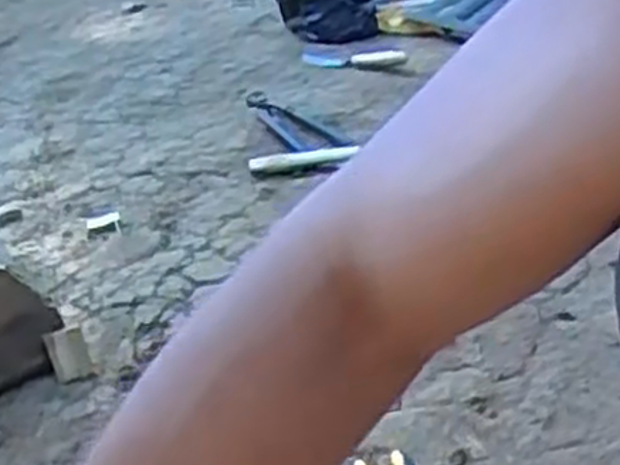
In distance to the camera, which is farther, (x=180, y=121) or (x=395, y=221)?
(x=180, y=121)

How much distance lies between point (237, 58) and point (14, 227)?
22.73 inches

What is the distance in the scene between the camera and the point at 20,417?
909 millimetres

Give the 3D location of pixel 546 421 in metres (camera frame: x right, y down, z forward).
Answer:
(0.189, 0.150, 0.827)

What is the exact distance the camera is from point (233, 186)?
1.271 m

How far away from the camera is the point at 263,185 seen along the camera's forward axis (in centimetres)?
126.7

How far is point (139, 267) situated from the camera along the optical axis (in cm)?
110.0

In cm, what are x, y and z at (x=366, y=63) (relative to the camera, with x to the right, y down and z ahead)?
(9.0, -26.9, 160.5)

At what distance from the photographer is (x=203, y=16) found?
2.030m

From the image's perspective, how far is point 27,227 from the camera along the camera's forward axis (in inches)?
49.89

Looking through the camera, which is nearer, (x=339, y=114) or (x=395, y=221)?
(x=395, y=221)

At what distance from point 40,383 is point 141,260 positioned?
8.44 inches

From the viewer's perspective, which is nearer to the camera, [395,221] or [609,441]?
[395,221]

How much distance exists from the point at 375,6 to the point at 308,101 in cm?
35.1

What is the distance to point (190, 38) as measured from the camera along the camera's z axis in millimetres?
1887

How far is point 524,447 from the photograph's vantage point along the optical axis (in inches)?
31.91

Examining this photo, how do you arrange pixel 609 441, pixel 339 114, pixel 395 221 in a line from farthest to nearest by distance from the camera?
1. pixel 339 114
2. pixel 609 441
3. pixel 395 221

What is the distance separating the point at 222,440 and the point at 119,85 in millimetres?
1378

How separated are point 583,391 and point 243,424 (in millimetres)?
548

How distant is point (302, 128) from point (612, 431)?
0.703m

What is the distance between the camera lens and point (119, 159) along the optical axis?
4.613 feet

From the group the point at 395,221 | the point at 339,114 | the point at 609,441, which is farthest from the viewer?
the point at 339,114

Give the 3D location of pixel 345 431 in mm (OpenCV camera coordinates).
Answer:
(13, 72, 384)
